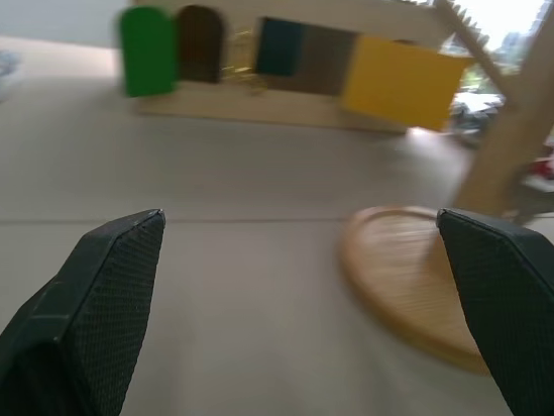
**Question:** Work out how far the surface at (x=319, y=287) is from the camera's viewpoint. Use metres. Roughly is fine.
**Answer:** 0.20 metres.

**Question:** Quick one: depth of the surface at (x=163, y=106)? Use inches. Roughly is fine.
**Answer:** 14 inches.

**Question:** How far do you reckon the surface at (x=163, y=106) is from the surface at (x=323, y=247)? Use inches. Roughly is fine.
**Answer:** 8 inches.

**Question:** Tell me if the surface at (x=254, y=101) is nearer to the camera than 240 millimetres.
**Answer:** No.

